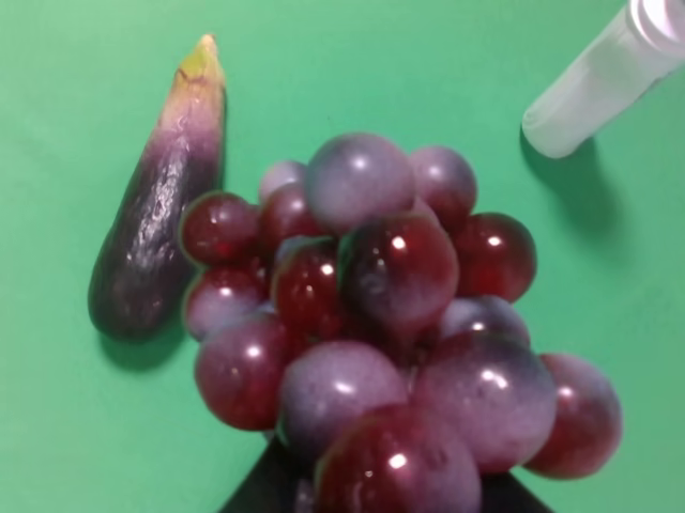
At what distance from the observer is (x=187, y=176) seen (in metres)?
0.321

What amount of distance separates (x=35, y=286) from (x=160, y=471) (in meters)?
0.111

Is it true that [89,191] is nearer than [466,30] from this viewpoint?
Yes

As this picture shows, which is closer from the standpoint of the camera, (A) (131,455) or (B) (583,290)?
(A) (131,455)

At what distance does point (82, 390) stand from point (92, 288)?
0.055m

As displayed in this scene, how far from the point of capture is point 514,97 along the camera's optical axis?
40.9 centimetres

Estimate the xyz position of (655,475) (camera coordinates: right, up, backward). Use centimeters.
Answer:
(17.4, -12.2, -36.9)

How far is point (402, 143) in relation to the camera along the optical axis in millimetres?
388

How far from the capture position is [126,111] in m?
0.361

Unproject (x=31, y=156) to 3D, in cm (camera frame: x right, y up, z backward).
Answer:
(-16.4, 5.3, -34.5)

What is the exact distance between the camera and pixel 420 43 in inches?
15.98

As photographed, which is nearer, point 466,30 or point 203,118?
point 203,118

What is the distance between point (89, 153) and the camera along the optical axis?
35.1cm

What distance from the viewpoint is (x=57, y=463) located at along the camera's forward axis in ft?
1.024

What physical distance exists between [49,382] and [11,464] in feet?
0.133

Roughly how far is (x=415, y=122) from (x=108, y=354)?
0.217 meters

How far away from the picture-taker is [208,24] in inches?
15.02
